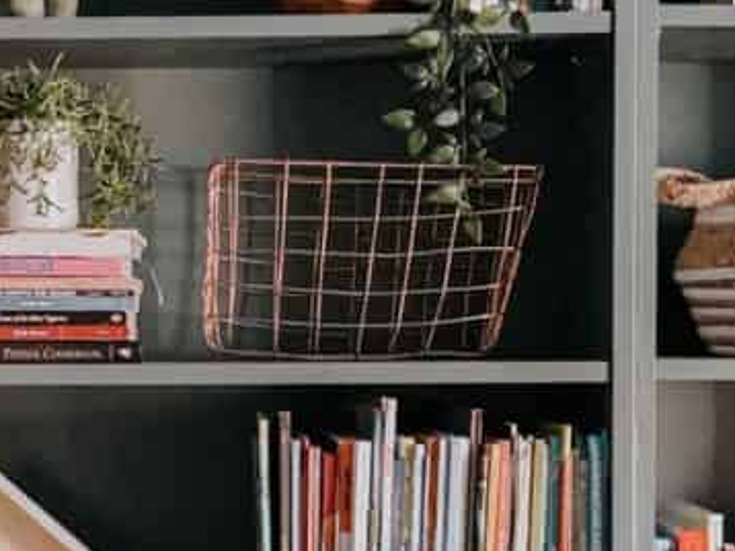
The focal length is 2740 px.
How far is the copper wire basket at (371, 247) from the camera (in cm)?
272.5
